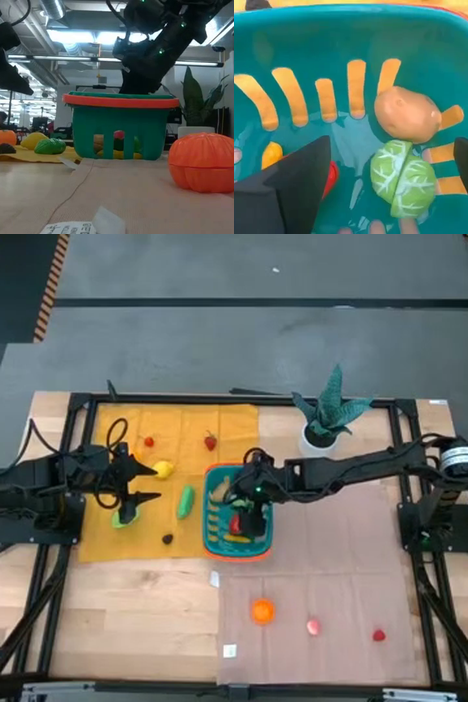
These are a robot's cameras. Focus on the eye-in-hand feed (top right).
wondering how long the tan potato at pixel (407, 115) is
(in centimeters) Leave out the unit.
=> 6.1
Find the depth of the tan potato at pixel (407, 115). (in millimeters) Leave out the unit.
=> 173
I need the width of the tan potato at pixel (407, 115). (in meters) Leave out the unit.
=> 0.042
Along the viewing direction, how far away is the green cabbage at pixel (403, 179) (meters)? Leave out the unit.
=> 0.161
